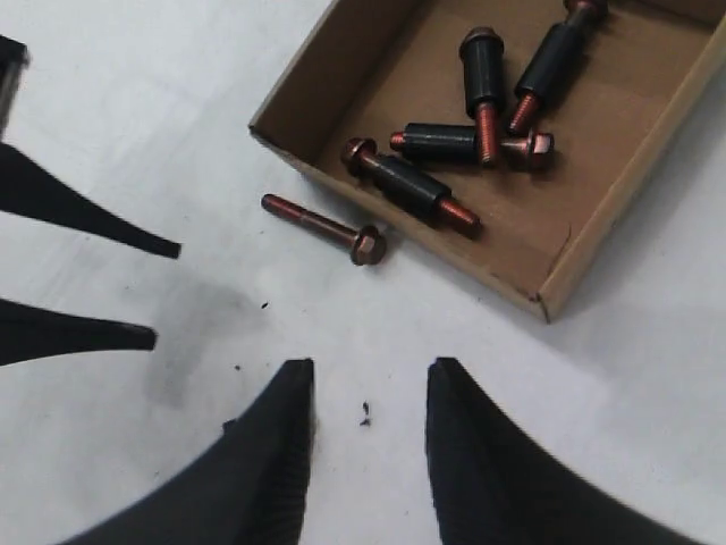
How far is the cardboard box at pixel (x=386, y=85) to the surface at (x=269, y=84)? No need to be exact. about 7 cm
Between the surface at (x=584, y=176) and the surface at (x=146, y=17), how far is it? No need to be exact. about 29 cm
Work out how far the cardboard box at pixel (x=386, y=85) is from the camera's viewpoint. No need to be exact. about 28 cm
